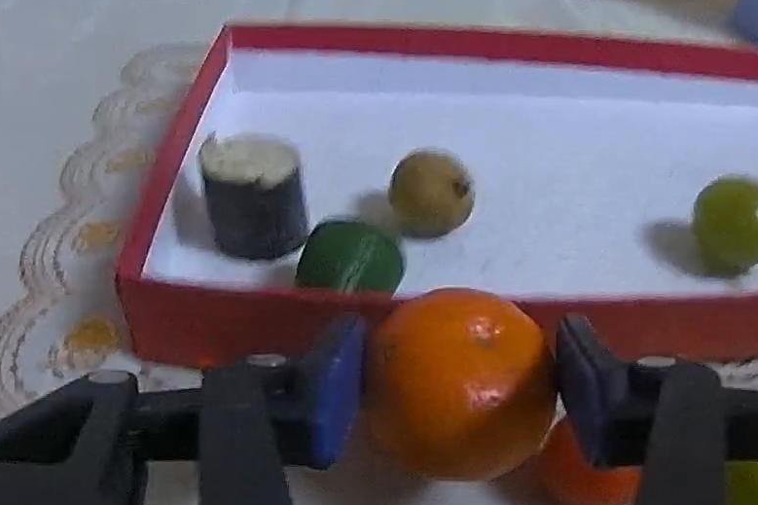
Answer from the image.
Input: To make the orange at x=460, y=378 as far from the camera as the green tomato at x=736, y=220, which way would the orange at x=460, y=378 need to move, away from the camera or toward the camera?
Output: away from the camera
Input: If the green tomato at x=736, y=220 were exchanged with the orange at x=460, y=378, would the green tomato at x=736, y=220 have to travel leftward in the camera's view?
Output: yes
Input: Suppose both were swapped for identical balls at the same spots. Which ball would appear tinier, the orange at x=460, y=378 or the small brown fruit at x=427, y=194?
Output: the small brown fruit
Input: Cropping slivers off the image's lower edge, which object is lost sooner, the orange at x=460, y=378 or the small brown fruit at x=427, y=194?
Output: the orange
Input: When passing the green tomato at x=736, y=220 over to the small brown fruit at x=427, y=194, does the object travel leftward in the photo?
Output: yes
